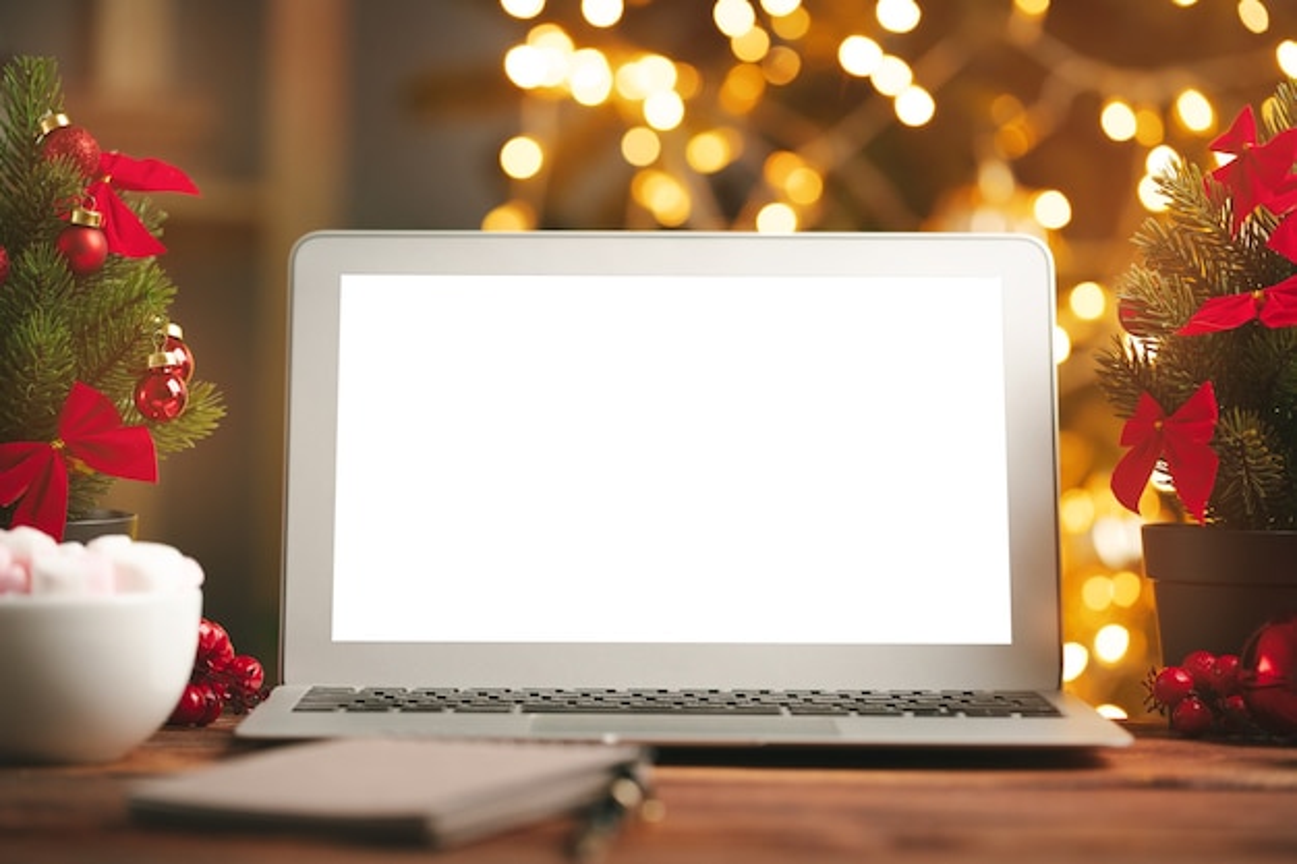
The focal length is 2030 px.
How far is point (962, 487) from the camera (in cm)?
81.5
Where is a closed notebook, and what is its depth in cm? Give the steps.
Pixel: (388, 786)
Edge pixels: (131, 798), (641, 769)
Span in pixels = sqrt((641 - 131)^2 + (798 - 769)^2) = 511 px
Physical span: about 15.7 cm
Distance from the camera = focal length * physical span / span in pixels = 2030 * 15.7 / 511 = 62.4 cm
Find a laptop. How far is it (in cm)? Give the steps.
Pixel: (674, 494)
Edge pixels: (289, 481), (1053, 500)
Span in pixels = sqrt((1053 - 289)^2 + (500 - 481)^2) = 764 px
Physical span: about 30.7 cm
Distance from the camera = focal length * physical span / span in pixels = 2030 * 30.7 / 764 = 81.6 cm
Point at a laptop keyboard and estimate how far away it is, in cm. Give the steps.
Pixel: (684, 699)
Edge pixels: (299, 705), (1057, 711)
Span in pixels = sqrt((1057 - 299)^2 + (711 - 705)^2) = 758 px
Physical span: about 28.8 cm
Distance from the camera = focal length * physical span / span in pixels = 2030 * 28.8 / 758 = 77.1 cm
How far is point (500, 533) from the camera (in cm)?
81.1
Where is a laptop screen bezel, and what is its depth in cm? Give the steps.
Pixel: (674, 661)
Edge pixels: (289, 456), (1053, 463)
Span in pixels = sqrt((1053 - 289)^2 + (463 - 456)^2) = 764 px
Physical span: about 30.6 cm
Distance from the camera = focal length * physical span / span in pixels = 2030 * 30.6 / 764 = 81.3 cm
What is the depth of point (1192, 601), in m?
0.81
